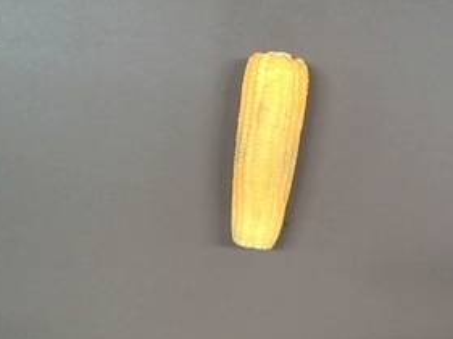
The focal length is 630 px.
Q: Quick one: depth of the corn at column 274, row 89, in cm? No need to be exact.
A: 47 centimetres
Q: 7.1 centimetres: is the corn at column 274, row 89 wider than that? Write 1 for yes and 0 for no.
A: 0
